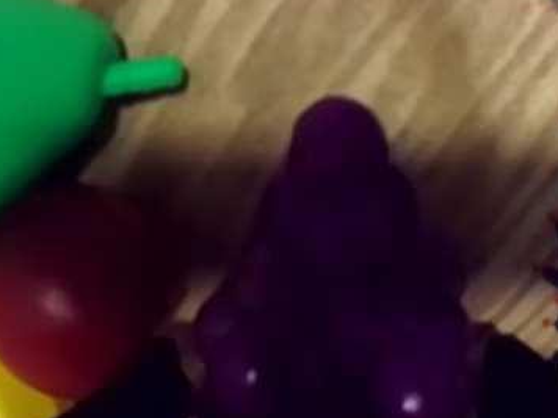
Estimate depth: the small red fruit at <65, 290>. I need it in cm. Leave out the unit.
12.1
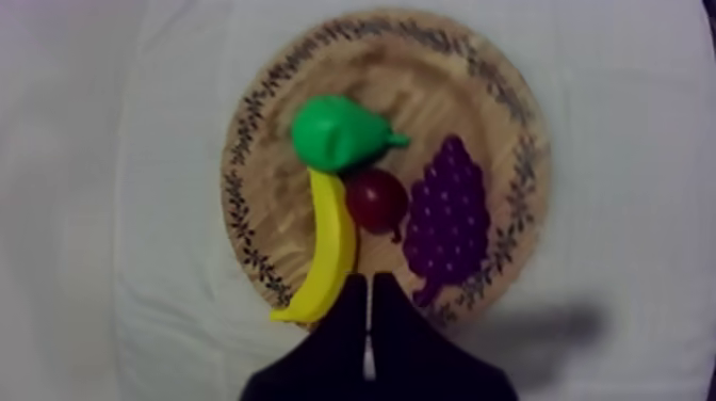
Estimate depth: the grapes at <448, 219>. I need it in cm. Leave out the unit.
30.2
